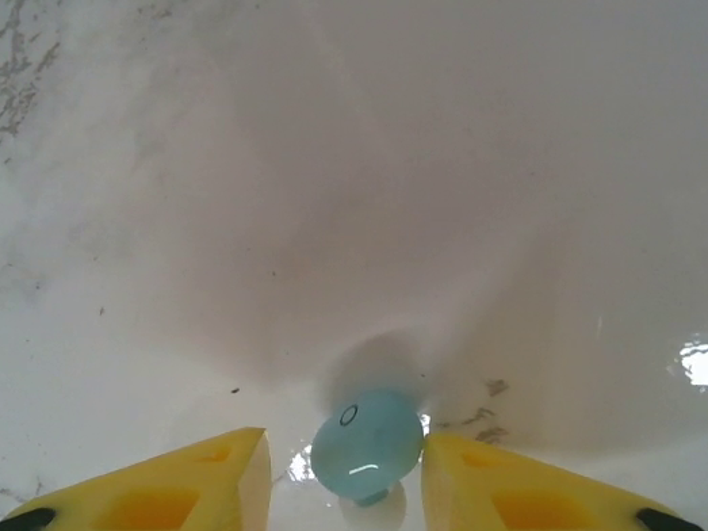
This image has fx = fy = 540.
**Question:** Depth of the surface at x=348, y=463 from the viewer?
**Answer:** 9.1 centimeters

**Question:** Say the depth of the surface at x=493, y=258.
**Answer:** 8.3 centimeters

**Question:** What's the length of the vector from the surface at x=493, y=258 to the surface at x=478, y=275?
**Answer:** 0.4 centimeters

